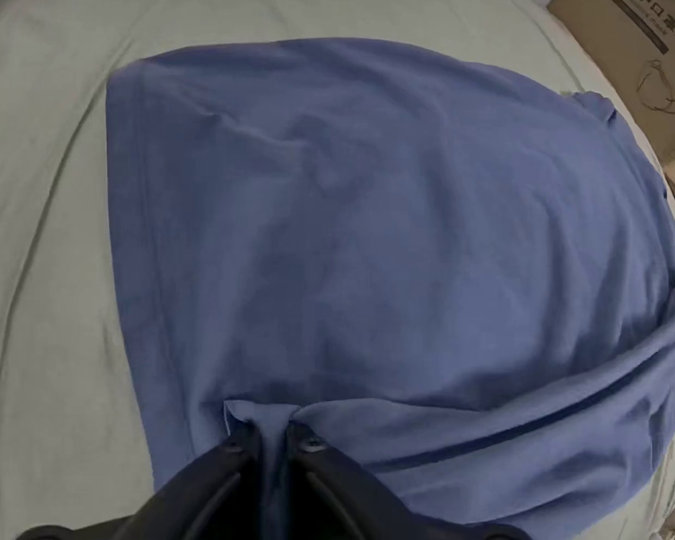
range to the spot at 446,409: 13.4 cm.
the spot at 340,141 camera depth: 15.5 cm.
camera depth of the spot at 399,278: 14.3 cm.
distance between the spot at 446,409 and the spot at 399,278: 6.6 cm.
depth to the spot at 541,243: 17.6 cm.
distant one of the spot at 87,106, the spot at 182,426: The spot at 87,106.
measured distance the spot at 87,106 to the spot at 340,141: 15.4 cm.
sensor-to-spot at 65,127 distance: 12.1 cm.
